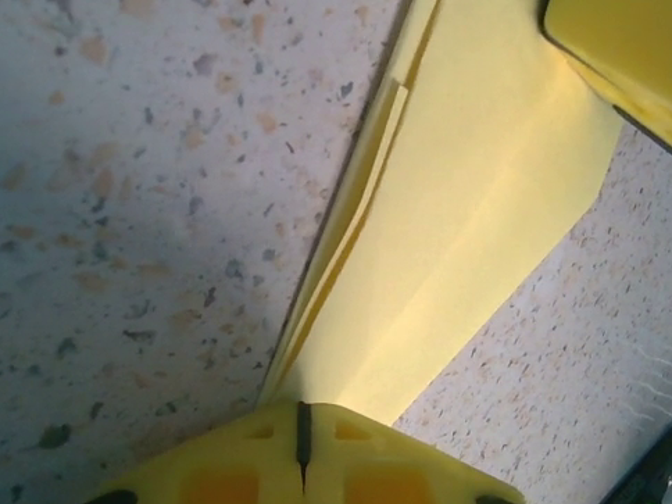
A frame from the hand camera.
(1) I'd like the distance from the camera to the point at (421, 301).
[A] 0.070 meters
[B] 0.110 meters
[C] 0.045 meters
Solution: B
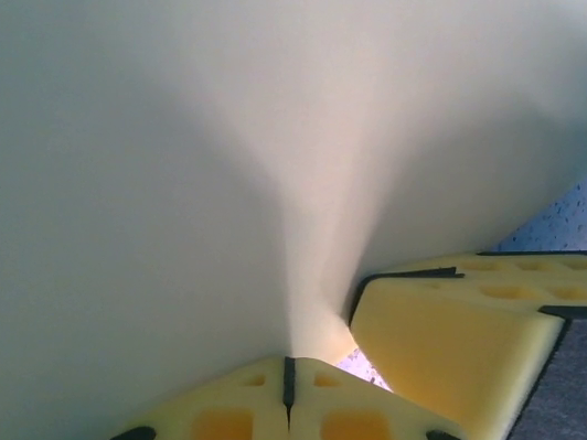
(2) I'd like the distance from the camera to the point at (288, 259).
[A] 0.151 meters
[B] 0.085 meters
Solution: B
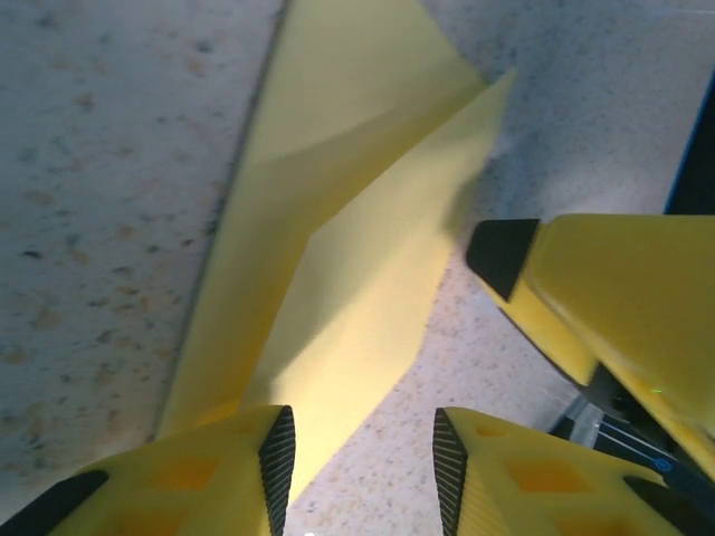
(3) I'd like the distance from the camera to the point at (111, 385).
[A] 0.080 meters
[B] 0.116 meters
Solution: A
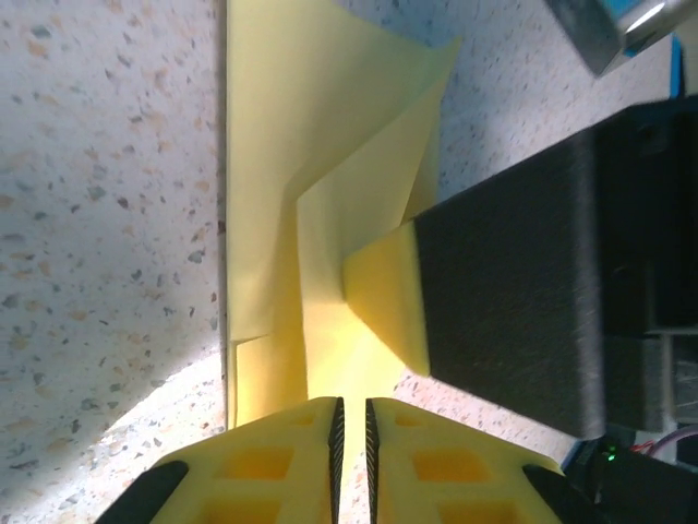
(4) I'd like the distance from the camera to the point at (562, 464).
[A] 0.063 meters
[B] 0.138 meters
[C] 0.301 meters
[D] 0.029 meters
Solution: C
